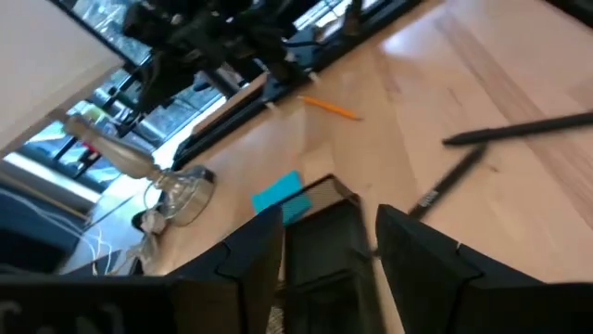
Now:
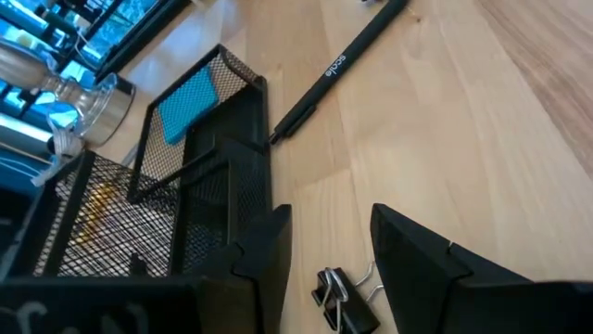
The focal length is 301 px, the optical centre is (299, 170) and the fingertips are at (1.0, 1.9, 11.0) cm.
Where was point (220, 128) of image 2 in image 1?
[319, 233]
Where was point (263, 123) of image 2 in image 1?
[362, 234]
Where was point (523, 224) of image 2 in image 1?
out of view
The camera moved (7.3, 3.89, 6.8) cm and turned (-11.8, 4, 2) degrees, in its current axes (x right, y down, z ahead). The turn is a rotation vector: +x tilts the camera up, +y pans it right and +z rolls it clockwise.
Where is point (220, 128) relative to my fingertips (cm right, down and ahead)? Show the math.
Match in image 1: (319, 233)
Lens distortion: small
With the camera's turn undone = (319, 233) rotated by (11.8, -4, -2) degrees = (299, 170)
Shift in x = 299 - 220 = 79 px
Pixels from centre = 299 - 299 = 0 px
Depth = (focal length * move right - pixels from centre * move ahead) / shift = (301 * 7.3 - 0 * 6.8) / 79 = (2197.3 - 0) / 79 = 2197.3 / 79 = 27.8 cm
Right of the camera = (x - centre x) * depth / focal length = (220 - 299) * 27.8 / 301 = -7.3 cm
Down from the camera = (y - centre y) * depth / focal length = (128 - 170) * 27.8 / 301 = -3.9 cm
Offset = (right, down, depth) - fingertips = (-7.3, -3.9, 27.8) - (1.0, 1.9, 11.0) = (-8.3, -5.8, 16.8) cm
If I closed now, would that point be between the fingertips? no
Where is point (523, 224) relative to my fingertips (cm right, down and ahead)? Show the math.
Match in image 1: out of view, so can't triangulate
Estimated depth: about 11.8 cm
Right of the camera = (x - centre x) * depth / focal length = (523 - 299) * 11.8 / 301 = 8.8 cm
Down from the camera = (y - centre y) * depth / focal length = (224 - 170) * 11.8 / 301 = 2.1 cm
Offset = (right, down, depth) - fingertips = (8.8, 2.1, 11.8) - (1.0, 1.9, 11.0) = (7.8, 0.2, 0.8) cm
If I closed now, would that point be between the fingertips? no
